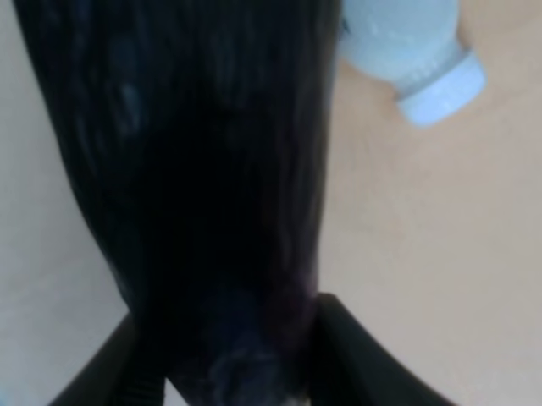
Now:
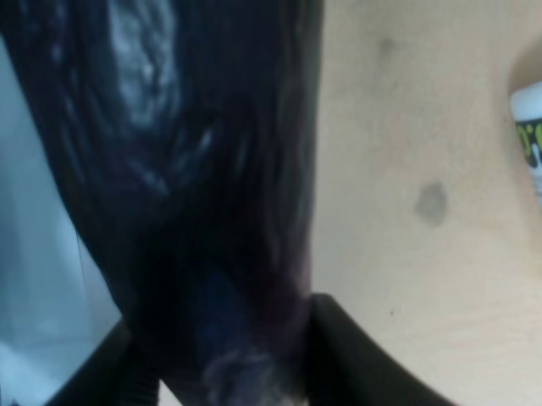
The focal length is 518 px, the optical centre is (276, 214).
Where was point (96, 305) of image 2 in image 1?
out of view
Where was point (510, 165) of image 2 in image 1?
out of view
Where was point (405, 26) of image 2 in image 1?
out of view
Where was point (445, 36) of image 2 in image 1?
out of view
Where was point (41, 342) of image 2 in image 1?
out of view
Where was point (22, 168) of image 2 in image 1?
out of view
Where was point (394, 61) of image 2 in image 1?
out of view
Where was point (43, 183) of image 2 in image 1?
out of view
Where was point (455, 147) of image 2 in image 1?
out of view
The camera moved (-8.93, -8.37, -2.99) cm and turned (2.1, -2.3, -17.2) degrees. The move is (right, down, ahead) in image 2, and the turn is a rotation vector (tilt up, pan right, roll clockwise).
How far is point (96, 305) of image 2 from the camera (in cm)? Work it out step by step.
Match in image 1: out of view, so can't triangulate
Depth by eye ≈ 47.8 cm
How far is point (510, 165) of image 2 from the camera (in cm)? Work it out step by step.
Match in image 1: out of view, so can't triangulate
Depth by eye ≈ 29.2 cm
